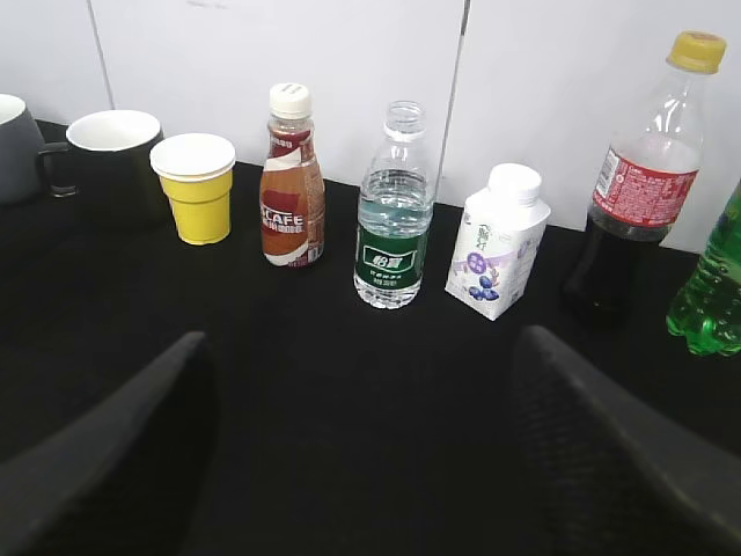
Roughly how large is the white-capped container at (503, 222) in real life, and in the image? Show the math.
Actual span ≈ 12.1 cm
Edge pixels: (474, 308), (521, 165)
Apparent span = √((521 - 474)² + (308 - 165)²) = 151 px
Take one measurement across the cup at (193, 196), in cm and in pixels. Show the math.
Actual span ≈ 10.0 cm
Edge pixels: (193, 133), (193, 243)
Apparent span = 243 - 133 = 110 px
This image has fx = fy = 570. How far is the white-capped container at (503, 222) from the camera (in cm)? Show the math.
Distance from the camera = focal length × actual span / apparent span = 570 × 12.1 / 151 = 45.7 cm
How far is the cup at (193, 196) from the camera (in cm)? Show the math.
Distance from the camera = focal length × actual span / apparent span = 570 × 10.0 / 110 = 51.8 cm
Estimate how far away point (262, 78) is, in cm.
60.2
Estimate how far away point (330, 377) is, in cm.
41.1
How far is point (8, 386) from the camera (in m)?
0.388
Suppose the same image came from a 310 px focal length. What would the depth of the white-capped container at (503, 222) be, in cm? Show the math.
Distance from the camera = focal length × actual span / apparent span = 310 × 12.1 / 151 = 24.8 cm
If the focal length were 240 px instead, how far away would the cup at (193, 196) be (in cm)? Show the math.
Distance from the camera = focal length × actual span / apparent span = 240 × 10.0 / 110 = 21.8 cm
